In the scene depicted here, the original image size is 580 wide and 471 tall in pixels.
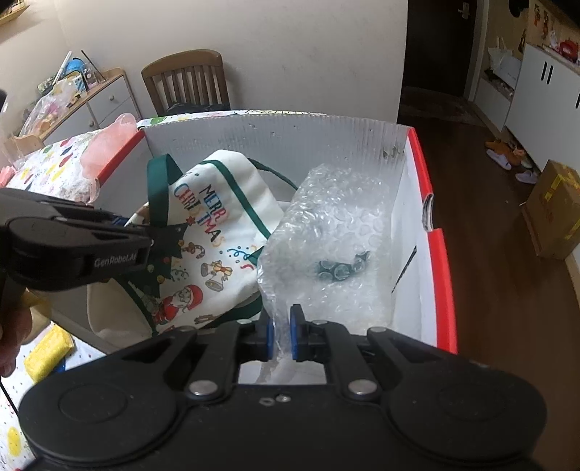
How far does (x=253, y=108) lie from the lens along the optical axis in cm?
112.7

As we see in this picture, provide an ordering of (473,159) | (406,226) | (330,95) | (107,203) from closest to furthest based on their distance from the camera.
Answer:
1. (406,226)
2. (107,203)
3. (330,95)
4. (473,159)

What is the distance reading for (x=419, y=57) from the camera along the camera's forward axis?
1813 millimetres

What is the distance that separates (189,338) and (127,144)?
24.5 cm

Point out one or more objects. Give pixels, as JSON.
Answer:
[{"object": "bubble wrap", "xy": [334, 231]}]

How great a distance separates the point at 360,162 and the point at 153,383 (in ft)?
0.783

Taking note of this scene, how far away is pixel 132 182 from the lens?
0.823 ft

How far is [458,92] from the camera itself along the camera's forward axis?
199.2cm

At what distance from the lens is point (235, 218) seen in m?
0.225

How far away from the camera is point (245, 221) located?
22.6 centimetres

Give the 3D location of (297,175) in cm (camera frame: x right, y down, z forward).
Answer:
(1.4, -7.3, 26.6)

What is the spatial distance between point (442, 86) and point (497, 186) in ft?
4.600

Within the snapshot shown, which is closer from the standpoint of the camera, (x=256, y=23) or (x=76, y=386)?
(x=76, y=386)

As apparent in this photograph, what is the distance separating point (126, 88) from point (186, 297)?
134.8 cm

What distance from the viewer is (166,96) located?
3.502 feet

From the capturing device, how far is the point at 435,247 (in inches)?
5.06

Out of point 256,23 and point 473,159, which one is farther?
point 473,159

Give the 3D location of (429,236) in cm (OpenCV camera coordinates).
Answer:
(8.1, -0.6, 13.5)
